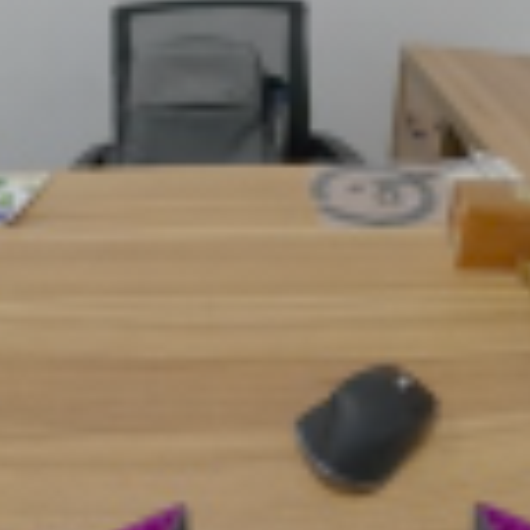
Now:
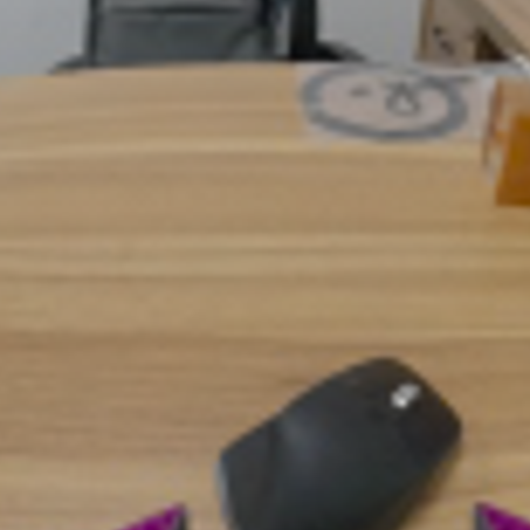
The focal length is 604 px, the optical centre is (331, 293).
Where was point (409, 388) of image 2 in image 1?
[405, 379]
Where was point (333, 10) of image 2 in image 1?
[320, 103]
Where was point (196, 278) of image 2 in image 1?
[261, 322]
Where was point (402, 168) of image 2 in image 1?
[390, 246]
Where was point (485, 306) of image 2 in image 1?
[449, 335]
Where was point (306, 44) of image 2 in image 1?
[301, 137]
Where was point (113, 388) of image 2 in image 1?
[220, 389]
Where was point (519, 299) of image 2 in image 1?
[472, 330]
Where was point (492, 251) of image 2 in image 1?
[453, 300]
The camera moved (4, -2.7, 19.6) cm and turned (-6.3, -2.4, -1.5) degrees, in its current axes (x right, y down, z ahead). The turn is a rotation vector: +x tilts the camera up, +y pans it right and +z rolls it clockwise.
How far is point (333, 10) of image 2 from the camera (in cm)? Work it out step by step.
In image 1: (320, 103)
Lens distortion: too large to triangulate
Depth by eye: about 159.1 cm
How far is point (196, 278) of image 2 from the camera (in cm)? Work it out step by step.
In image 1: (261, 322)
Lens distortion: small
With the camera's turn undone = (261, 322) rotated by (6.3, 2.4, 1.5) degrees = (287, 254)
Disparity in x = 287 - 196 = 91 px
Pixels from centre = 287 - 331 = -44 px
Depth = (focal length * move right - pixels from centre * move ahead) / disparity = (604 * 4 - (-44) * 19.6) / 91 = (2416 - (-862.4)) / 91 = 3278.4 / 91 = 36.0 cm
